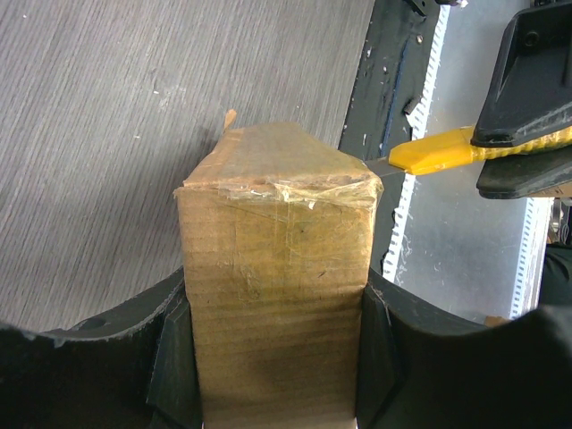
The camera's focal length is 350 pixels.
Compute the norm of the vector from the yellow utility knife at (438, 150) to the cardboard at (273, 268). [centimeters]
7.9 centimeters
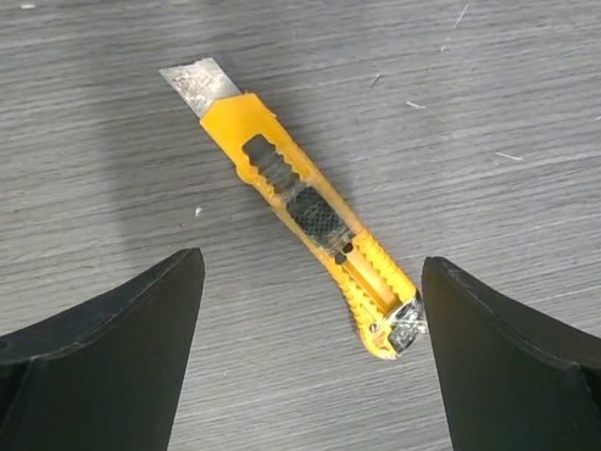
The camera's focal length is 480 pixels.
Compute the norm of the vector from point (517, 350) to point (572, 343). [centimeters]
1.0 centimeters
